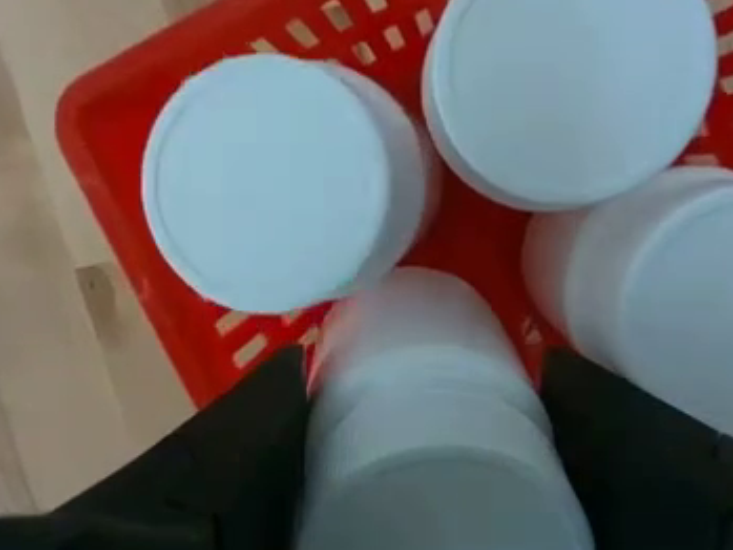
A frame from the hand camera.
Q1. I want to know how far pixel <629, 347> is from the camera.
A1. 3.6 inches.

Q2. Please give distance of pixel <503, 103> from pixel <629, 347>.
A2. 1.4 inches.

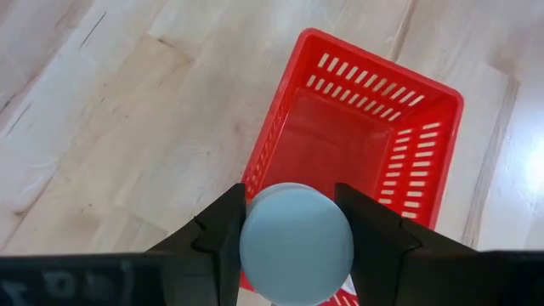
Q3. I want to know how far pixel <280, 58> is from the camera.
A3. 9.0 inches.

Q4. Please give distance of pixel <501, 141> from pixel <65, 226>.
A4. 14.0 inches.

